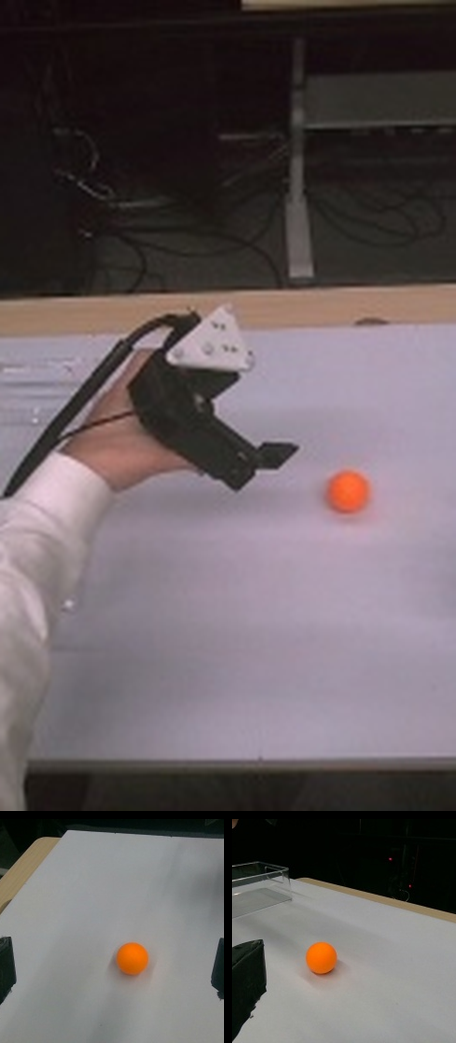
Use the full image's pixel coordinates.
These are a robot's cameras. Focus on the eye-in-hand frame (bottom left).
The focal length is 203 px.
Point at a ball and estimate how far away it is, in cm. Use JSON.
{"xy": [132, 958], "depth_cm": 24.3}
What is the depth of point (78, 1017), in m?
0.250
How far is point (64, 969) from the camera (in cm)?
29.0
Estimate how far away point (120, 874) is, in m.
0.385
